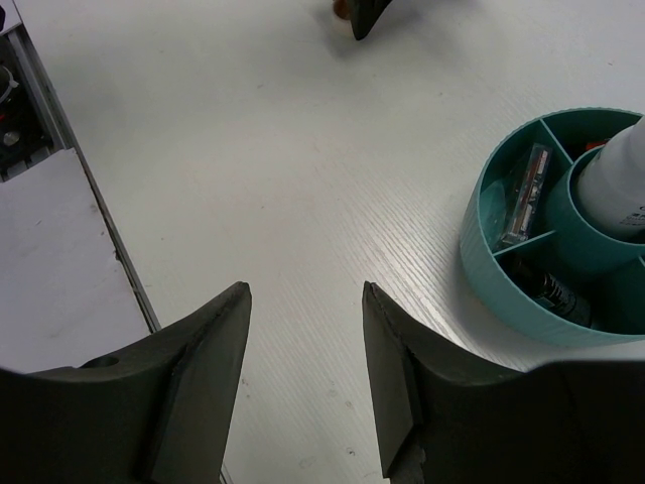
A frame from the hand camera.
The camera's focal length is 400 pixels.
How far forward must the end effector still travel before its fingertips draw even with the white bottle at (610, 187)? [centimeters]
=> 6.4 centimeters
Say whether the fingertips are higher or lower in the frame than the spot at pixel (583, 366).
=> higher
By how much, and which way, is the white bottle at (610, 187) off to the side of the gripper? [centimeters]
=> 14.7 centimeters right
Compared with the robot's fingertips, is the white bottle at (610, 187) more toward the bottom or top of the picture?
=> top
